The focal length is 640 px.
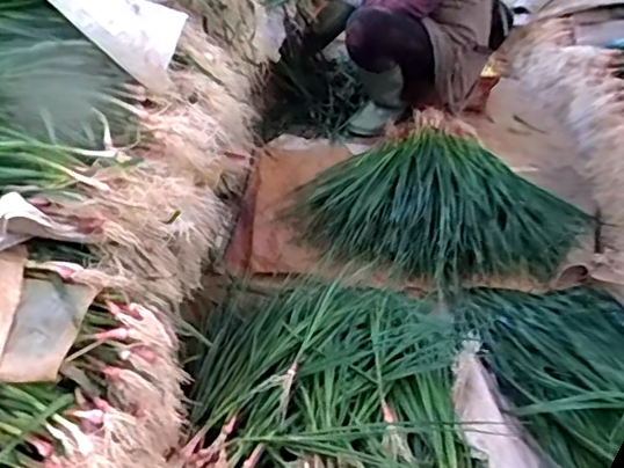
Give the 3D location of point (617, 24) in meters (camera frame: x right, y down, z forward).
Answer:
(0.964, -0.660, 2.032)

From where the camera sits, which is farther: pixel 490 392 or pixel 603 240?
pixel 603 240

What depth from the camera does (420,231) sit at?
1.386m

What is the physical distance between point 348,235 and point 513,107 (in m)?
0.881

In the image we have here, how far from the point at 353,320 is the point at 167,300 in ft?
1.055

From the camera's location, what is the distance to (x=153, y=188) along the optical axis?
0.897 meters

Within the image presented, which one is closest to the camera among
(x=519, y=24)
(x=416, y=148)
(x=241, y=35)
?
(x=241, y=35)

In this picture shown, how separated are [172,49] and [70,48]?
150mm

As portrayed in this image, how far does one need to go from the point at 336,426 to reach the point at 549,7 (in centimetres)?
183.6

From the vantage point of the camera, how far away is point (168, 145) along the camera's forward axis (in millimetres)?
948

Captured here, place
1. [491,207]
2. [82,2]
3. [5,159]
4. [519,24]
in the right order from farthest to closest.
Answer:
1. [519,24]
2. [491,207]
3. [82,2]
4. [5,159]

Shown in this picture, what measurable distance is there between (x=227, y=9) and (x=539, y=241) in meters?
0.806

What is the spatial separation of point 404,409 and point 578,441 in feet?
0.936

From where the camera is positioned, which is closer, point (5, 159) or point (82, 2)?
point (5, 159)

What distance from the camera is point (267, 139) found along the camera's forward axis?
1.784 m

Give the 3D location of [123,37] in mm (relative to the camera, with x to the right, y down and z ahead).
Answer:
(-273, -285, 934)

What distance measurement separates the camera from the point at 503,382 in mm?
1110

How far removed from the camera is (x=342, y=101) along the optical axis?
190.0 centimetres

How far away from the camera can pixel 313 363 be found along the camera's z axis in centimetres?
96.8

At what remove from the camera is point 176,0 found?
112.4 centimetres

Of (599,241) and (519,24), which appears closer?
(599,241)

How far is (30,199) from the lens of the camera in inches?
32.33

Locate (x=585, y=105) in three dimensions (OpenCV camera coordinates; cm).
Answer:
(79.4, -37.3, 187.2)
